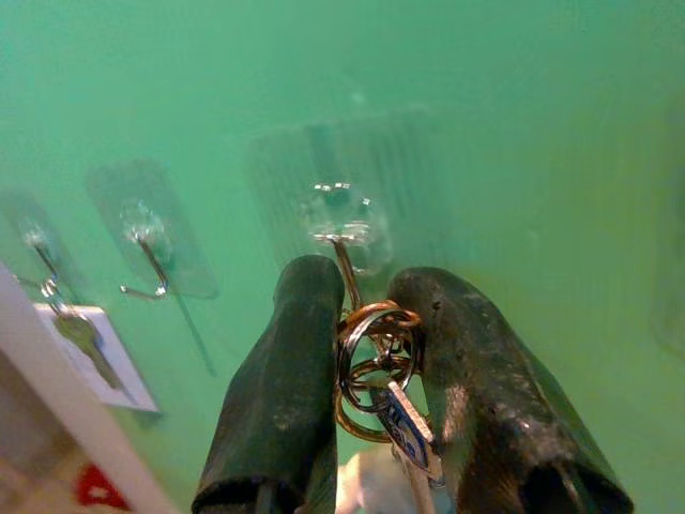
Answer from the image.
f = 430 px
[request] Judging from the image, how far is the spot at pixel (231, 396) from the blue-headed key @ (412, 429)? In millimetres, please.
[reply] Approximately 40 millimetres.
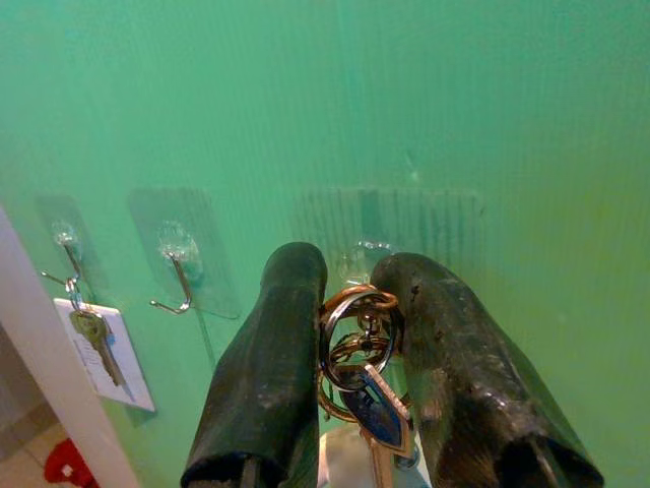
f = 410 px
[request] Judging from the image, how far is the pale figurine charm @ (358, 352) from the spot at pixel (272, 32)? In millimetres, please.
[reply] Approximately 83 millimetres.
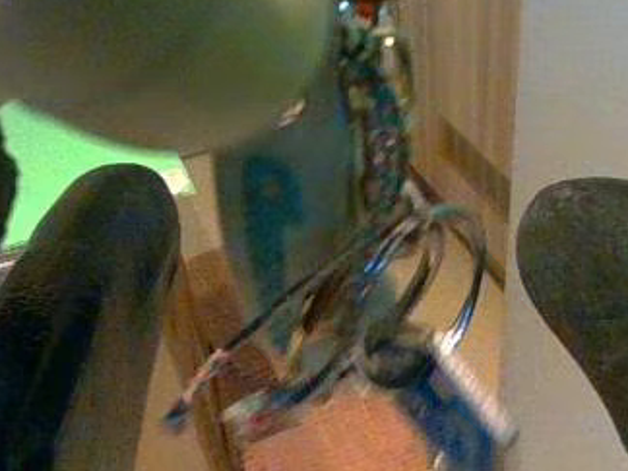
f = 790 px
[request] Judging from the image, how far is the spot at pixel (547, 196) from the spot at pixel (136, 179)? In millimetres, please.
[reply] Approximately 51 millimetres.
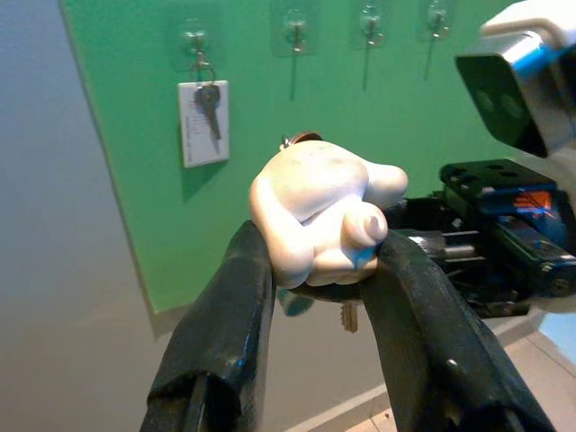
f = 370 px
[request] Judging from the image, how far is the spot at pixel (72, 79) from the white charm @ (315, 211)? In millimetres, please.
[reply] Approximately 330 millimetres.
